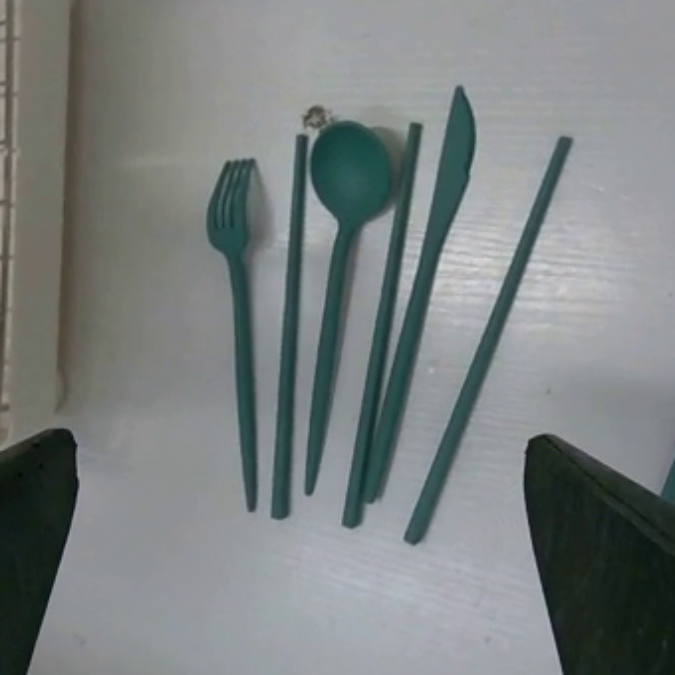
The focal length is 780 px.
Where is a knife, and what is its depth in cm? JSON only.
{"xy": [461, 128], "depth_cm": 33.2}
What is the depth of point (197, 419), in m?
0.416
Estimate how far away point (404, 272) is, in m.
0.353
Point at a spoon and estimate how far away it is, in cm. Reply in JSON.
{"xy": [352, 171], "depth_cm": 34.8}
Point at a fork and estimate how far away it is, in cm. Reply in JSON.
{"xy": [227, 207], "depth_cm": 38.5}
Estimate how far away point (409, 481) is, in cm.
35.8
